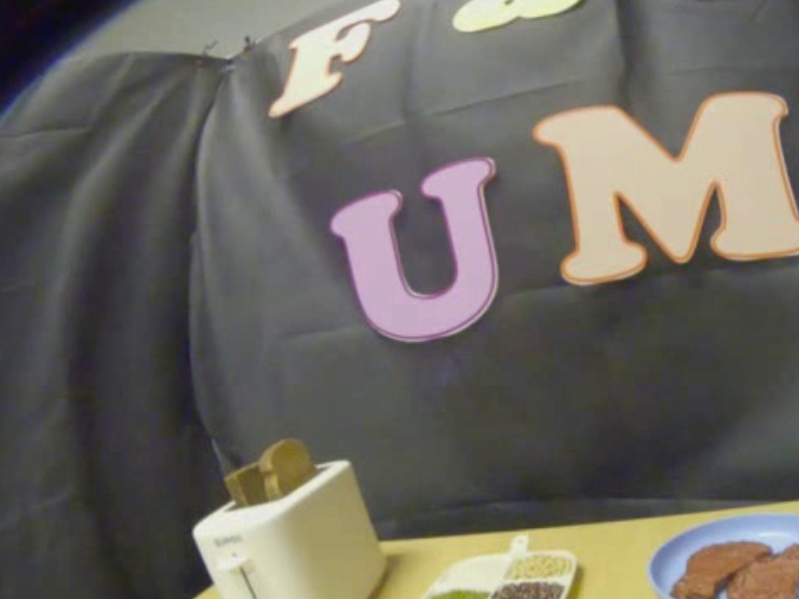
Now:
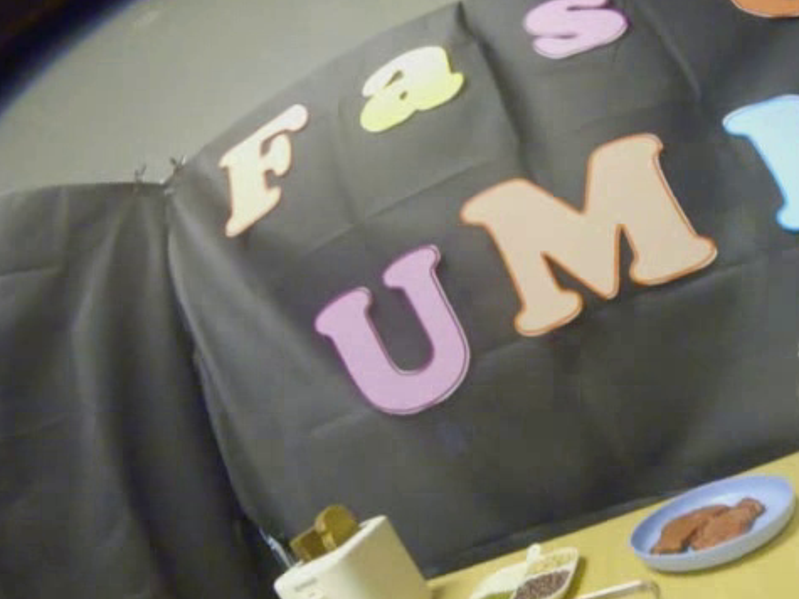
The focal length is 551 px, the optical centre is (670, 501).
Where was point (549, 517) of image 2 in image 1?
[541, 493]
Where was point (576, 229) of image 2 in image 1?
[663, 175]
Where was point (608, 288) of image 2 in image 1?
[681, 251]
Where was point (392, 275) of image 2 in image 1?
[434, 183]
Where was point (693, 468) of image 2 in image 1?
[727, 479]
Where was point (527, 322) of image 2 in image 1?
[576, 267]
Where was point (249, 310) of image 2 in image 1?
[265, 194]
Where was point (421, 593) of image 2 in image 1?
[372, 560]
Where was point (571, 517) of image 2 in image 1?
[568, 500]
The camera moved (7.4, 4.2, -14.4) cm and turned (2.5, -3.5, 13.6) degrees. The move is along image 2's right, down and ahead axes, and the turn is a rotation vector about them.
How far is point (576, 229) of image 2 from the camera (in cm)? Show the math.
Same point in image 1: (663, 175)
Lens distortion: too large to triangulate
Depth ≈ 83.8 cm
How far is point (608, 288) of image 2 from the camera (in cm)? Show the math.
Same point in image 1: (681, 251)
Lens distortion: too large to triangulate
Depth ≈ 87.1 cm
